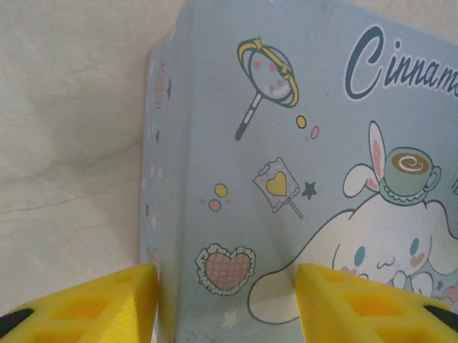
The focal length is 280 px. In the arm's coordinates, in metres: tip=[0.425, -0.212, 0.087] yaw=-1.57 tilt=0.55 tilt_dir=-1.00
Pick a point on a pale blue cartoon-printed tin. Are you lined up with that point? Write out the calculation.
Pale blue cartoon-printed tin: pixel (301, 139)
Where the gripper would land: (227, 278)
Gap right in the picture ≈ 0.017 m
Gap up in the picture ≈ 0.046 m
Picture right, in the arm's axes = (cos(yaw), sin(yaw)) = (cos(-1.57), sin(-1.57)) = (0.001, -1.000)
Picture up, in the arm's axes = (-sin(yaw), cos(yaw)) = (1.000, 0.001)
Move = gap right * picture right + gap up * picture up = 0.017 * (0.001, -1.000) + 0.046 * (1.000, 0.001) = (0.046, -0.017) m
New position = tip + move = (0.425, -0.212) + (0.046, -0.017) = (0.471, -0.229) m
Length of the move = sqrt(0.046^2 + (-0.017)^2) = 0.049 m
Lined up (within 0.02 m)? 0.049 >= 0.02, so no
